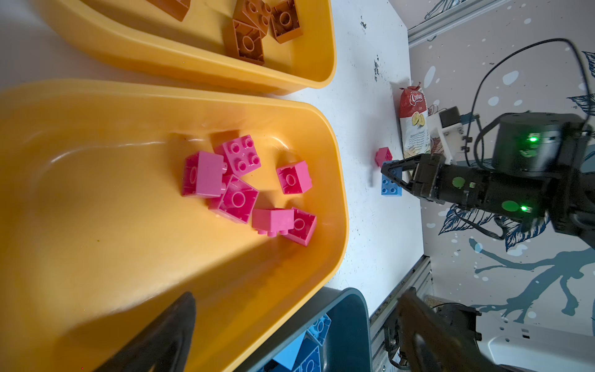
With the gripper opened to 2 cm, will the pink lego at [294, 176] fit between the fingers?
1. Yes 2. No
2
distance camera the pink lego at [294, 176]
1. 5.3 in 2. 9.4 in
2
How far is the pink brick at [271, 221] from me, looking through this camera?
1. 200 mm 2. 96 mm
1
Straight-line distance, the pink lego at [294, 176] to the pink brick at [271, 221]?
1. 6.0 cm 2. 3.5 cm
1
